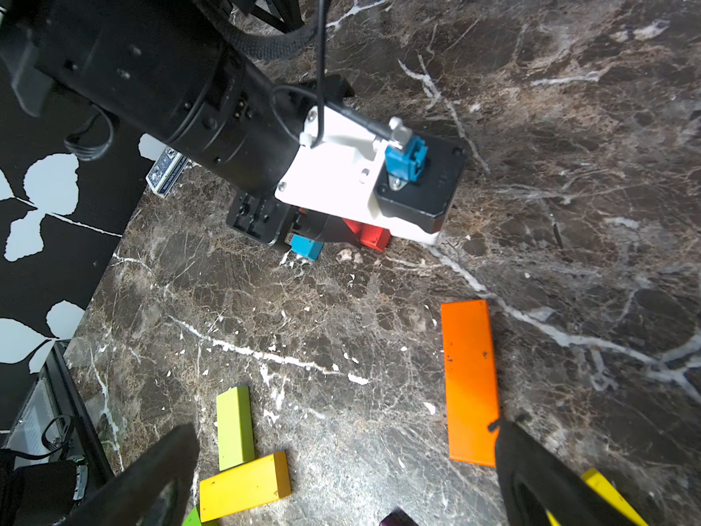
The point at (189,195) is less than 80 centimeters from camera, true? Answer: Yes.
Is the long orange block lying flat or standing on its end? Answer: Lying flat
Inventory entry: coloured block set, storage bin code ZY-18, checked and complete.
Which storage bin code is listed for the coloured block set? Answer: The coloured block set is listed under storage bin code ZY-18.
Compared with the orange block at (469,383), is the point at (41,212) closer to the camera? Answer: No.
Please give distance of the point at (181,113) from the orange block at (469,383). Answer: 20 centimeters.
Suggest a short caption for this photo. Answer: Robot arm above scattered coloured blocks
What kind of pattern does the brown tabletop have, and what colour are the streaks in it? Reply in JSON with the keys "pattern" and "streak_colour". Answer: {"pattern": "marble", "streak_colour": "white"}
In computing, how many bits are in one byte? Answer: Eight bits
